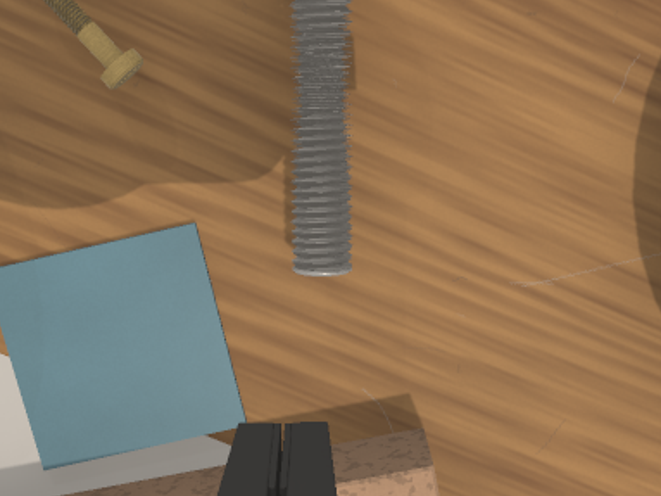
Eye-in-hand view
d(the tile at x=118, y=346, the bolt at x=323, y=142) (centimetres): 8.1
the tile at x=118, y=346 depth (from camera) (centimetres): 26.1
depth reading for the bolt at x=323, y=142 (centimetres): 23.4
point x=38, y=434 depth (centimetres): 26.5
point x=473, y=298 range from camera (centimetres): 26.1
Distance (point x=473, y=298, point x=221, y=311) (centimetres): 6.9
range to point x=484, y=431 (centimetres): 26.7
point x=221, y=311 range from camera (centimetres): 26.1
